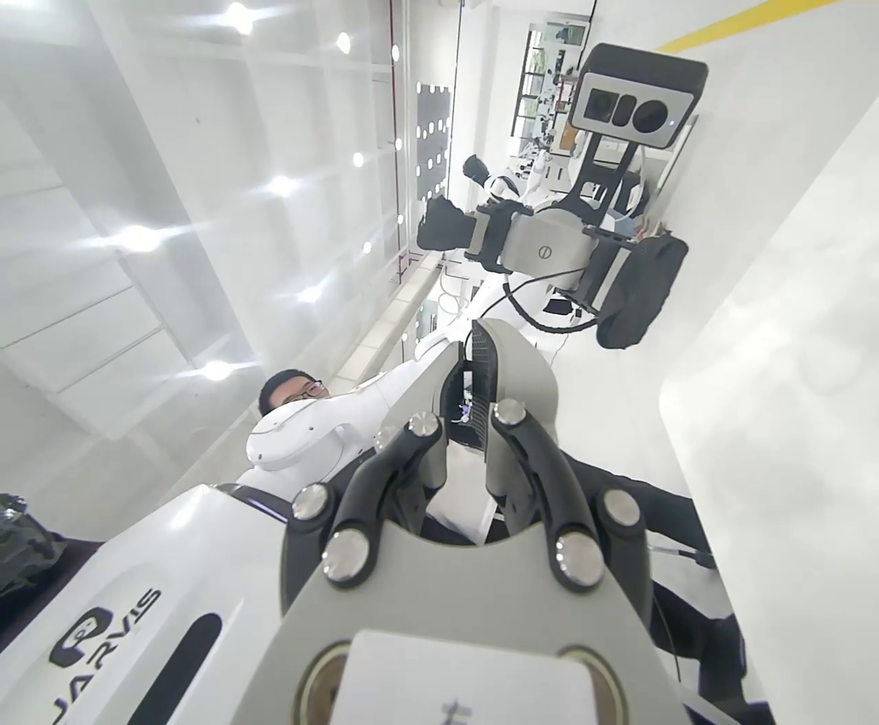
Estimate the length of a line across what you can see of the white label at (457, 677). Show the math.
Real size ~ 3.5 cm
Endpoints: (343, 677), (590, 677)
Size in the image = 590 - 343 = 247 px
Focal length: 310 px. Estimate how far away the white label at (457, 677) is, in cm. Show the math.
Depth = focal length * real size / size in the image = 310 * 3.5 / 247 = 4.4 cm
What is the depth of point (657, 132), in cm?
17.9
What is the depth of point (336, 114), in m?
4.54
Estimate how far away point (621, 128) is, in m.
0.18
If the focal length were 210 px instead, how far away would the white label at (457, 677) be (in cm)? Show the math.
Depth = focal length * real size / size in the image = 210 * 3.5 / 247 = 3.0 cm
